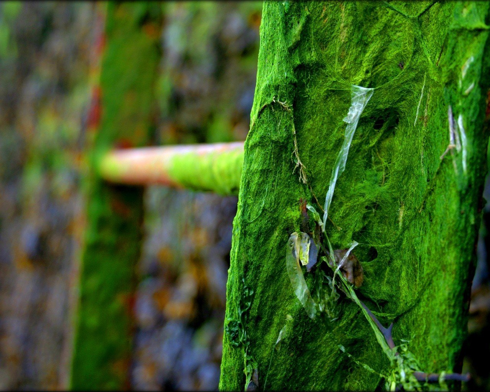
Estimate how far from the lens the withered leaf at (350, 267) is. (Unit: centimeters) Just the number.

29.0

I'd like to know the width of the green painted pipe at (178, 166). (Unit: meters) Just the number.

0.028

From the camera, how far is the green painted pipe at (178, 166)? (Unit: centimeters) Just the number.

42.3

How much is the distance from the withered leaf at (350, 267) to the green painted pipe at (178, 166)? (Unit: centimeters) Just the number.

17.1

